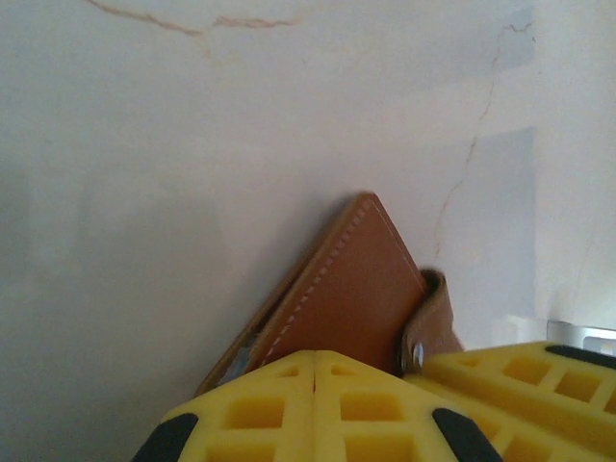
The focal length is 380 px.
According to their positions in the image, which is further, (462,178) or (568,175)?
(568,175)

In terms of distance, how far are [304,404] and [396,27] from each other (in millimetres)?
136

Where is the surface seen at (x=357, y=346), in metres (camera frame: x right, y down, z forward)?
(0.014, 0.034, 0.110)

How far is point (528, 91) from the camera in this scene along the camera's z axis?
0.253 metres

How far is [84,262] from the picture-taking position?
70 millimetres

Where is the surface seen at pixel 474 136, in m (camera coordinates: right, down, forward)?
(0.084, -0.048, 0.191)

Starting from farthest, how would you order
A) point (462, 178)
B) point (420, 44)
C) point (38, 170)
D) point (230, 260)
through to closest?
point (462, 178) > point (420, 44) > point (230, 260) > point (38, 170)

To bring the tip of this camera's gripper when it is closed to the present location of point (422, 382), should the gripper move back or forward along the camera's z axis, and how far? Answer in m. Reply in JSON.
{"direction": "forward", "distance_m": 0.021}

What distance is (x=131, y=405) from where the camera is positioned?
7.6 cm

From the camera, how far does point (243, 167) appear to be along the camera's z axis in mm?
95

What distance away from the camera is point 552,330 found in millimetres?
288

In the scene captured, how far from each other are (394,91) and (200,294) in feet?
0.338

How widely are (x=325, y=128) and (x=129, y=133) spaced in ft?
0.192

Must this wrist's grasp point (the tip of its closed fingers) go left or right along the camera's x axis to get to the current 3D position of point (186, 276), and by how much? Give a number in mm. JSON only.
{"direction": "left", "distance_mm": 29}

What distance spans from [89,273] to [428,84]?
0.145 metres

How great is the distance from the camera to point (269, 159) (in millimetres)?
101

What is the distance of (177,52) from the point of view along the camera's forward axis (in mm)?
83

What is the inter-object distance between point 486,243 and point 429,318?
0.095m

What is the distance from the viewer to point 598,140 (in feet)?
1.402

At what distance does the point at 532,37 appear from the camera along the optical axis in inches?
10.15

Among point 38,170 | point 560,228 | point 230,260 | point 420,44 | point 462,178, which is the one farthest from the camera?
point 560,228

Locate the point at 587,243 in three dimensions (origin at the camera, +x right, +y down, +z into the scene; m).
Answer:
(0.292, 0.013, 0.391)

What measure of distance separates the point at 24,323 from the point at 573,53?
0.437 meters

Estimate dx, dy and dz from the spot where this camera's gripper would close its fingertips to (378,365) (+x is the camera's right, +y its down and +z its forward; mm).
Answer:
(20, 7, 23)

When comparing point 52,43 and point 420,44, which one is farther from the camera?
point 420,44

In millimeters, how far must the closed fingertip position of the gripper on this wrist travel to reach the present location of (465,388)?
47
